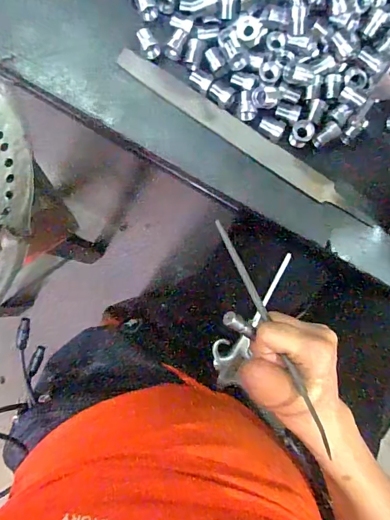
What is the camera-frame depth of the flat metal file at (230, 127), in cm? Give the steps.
Opposite edges: (119, 54), (344, 205)
True size across the line of sight: about 27.1 cm
Size in pixels = sqrt((344 - 119)^2 + (205 - 54)^2) = 271 px
Focal length: about 390 px
Depth = focal length * true size / size in pixels = 390 * 27.1 / 271 = 39.0 cm
